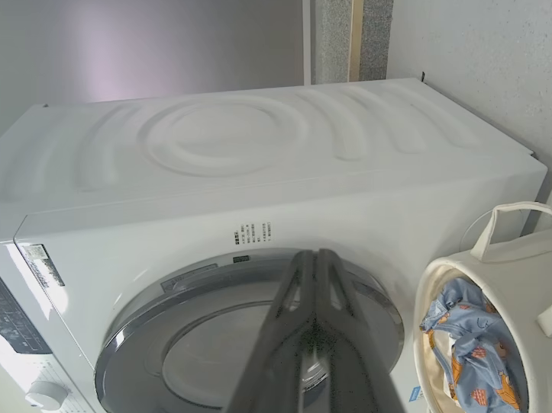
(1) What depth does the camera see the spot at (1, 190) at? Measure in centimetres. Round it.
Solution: Around 51 centimetres
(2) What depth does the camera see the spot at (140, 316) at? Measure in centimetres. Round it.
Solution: Around 49 centimetres
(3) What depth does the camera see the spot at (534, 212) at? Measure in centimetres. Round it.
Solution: Around 54 centimetres
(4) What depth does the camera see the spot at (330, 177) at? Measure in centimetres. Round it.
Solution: Around 50 centimetres
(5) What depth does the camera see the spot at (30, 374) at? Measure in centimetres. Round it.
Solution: Around 58 centimetres
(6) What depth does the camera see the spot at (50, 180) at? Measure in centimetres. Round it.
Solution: Around 52 centimetres
